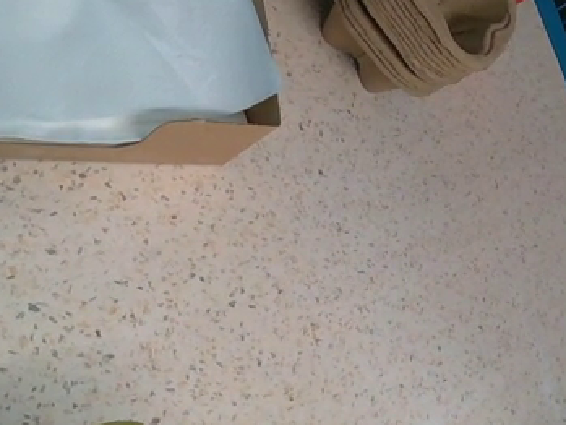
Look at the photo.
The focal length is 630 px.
Guess how far the spot at pixel x=255, y=239 is from the lens. I need it in mm. Number only.
363
Looking at this photo, what's the depth of the spot at pixel x=531, y=130 (mm)? Number only.
580
What distance is there between the spot at pixel x=231, y=385 and the spot at pixel x=336, y=5 (mm)? Number only.
245
